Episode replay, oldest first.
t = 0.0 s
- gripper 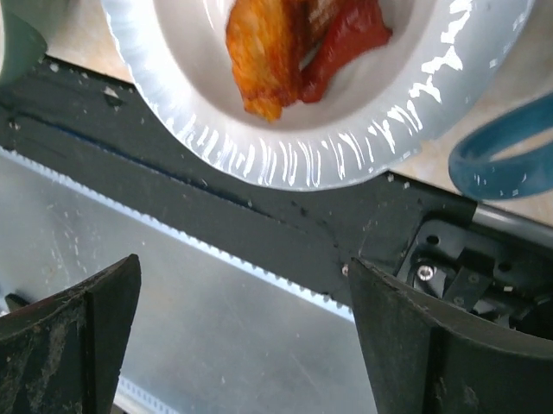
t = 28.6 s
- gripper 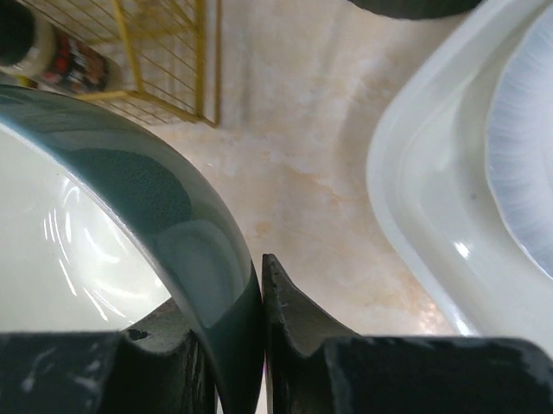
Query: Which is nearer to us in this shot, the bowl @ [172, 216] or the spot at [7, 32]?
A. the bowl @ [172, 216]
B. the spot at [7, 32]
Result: A. the bowl @ [172, 216]
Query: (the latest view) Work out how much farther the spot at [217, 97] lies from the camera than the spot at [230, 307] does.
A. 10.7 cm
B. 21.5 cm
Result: B. 21.5 cm
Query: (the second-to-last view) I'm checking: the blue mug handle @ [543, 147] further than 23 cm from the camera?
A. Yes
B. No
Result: B. No
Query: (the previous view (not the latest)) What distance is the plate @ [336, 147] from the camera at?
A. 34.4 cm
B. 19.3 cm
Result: B. 19.3 cm
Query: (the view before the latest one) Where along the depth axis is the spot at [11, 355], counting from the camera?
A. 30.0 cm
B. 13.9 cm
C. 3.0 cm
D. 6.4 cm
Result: D. 6.4 cm
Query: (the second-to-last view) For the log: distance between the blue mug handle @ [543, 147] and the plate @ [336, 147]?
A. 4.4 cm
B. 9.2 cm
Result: B. 9.2 cm
